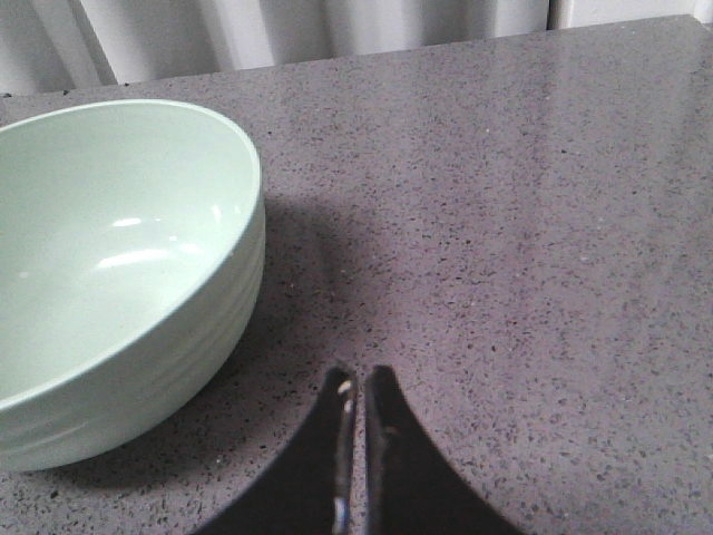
How far away along the pointing direction is the bowl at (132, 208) from the gripper fingertips? [cm]
=> 21.5
